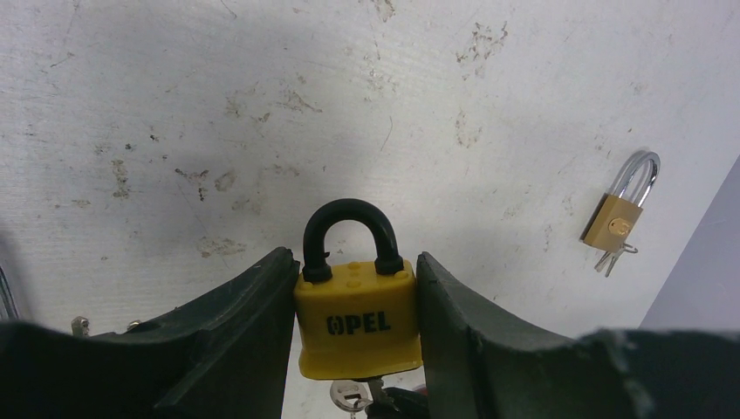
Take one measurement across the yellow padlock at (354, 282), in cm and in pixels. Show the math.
True size ≈ 6.3 cm
Edge pixels: (348, 199), (361, 378)
Size in the image = sqrt((361 - 348)^2 + (378 - 199)^2) = 179 px
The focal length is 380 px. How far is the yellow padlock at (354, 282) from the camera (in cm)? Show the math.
Distance = focal length * true size / size in the image = 380 * 6.3 / 179 = 13.4 cm
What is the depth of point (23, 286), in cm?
14.1
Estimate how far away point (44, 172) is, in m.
0.130
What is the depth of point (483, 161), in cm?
24.4
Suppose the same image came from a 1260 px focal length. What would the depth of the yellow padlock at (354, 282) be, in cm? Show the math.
Distance = focal length * true size / size in the image = 1260 * 6.3 / 179 = 44.3 cm
